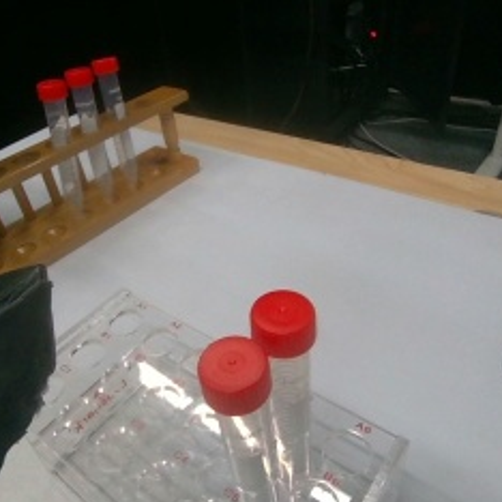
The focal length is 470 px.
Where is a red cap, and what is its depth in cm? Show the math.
Position in the image: (232, 365)
Edges: (225, 337), (244, 412)
Apparent size = sqrt((244 - 225)^2 + (412 - 337)^2) = 77 px
Actual size: about 2.2 cm
Distance from the camera = focal length * actual size / apparent size = 470 * 2.2 / 77 = 13.4 cm
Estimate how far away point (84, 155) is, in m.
0.560
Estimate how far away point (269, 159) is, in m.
0.541
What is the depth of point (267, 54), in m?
1.533
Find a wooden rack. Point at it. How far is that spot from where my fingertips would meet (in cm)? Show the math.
Where the fingertips would meet: at (268, 284), depth: about 11.2 cm
Wooden rack: at (31, 241), depth: about 39.7 cm
Forward = object depth - fingertip depth = 39.7 - 11.2 = 28.5 cm
Right of the fingertips: about -17.9 cm
Down from the fingertips: about -2.0 cm
Distance = sqrt(forward^2 + right^2 + down^2) = sqrt(28.5^2 + (-17.9)^2 + (-2.0)^2) = 33.7 cm
